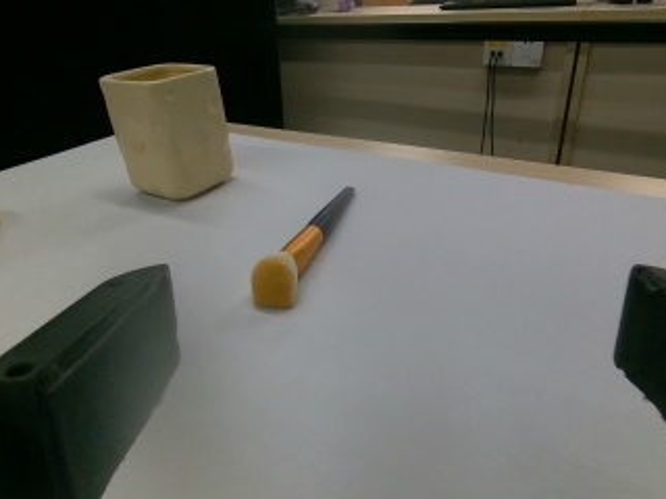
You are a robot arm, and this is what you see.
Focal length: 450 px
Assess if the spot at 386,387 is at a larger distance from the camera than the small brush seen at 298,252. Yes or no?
no
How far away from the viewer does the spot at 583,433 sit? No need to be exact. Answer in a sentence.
It's roughly 7 inches from the lens.
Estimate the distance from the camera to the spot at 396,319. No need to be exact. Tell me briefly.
Approximately 10 inches.
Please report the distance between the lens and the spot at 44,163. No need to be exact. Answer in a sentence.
The depth is 22 inches.
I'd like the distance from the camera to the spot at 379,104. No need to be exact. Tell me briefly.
63 inches or so.
